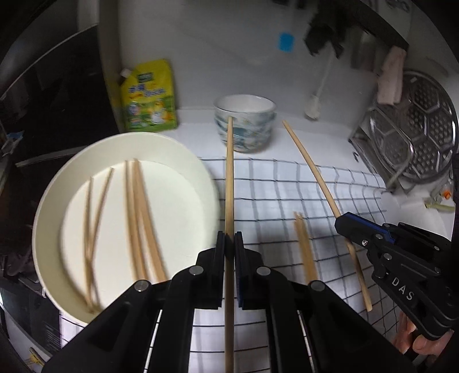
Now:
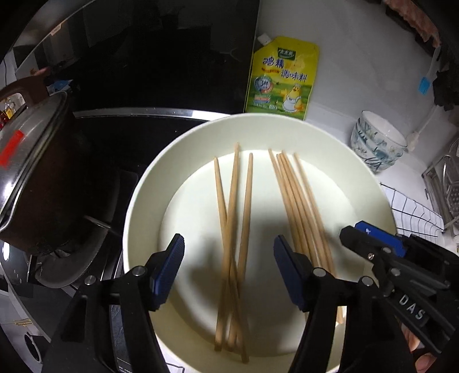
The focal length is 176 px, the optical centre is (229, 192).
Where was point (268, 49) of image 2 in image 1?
[131, 79]
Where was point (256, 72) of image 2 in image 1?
[126, 101]
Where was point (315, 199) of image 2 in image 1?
[153, 190]
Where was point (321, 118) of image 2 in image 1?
[195, 118]
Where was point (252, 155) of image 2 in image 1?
[113, 169]
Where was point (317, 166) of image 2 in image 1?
[161, 163]
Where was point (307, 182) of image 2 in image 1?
[149, 177]
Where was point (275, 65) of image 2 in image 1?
[138, 90]
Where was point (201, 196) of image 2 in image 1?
[80, 203]
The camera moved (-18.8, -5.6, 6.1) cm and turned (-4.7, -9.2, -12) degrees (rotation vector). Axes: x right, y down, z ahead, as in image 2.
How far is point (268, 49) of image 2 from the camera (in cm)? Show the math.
Match in image 1: (131, 79)
Lens distortion: too large to triangulate
Depth by eye ~ 23.3 cm
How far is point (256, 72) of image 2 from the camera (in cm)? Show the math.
Match in image 1: (126, 101)
Lens distortion: too large to triangulate
Depth by eye ~ 27.0 cm
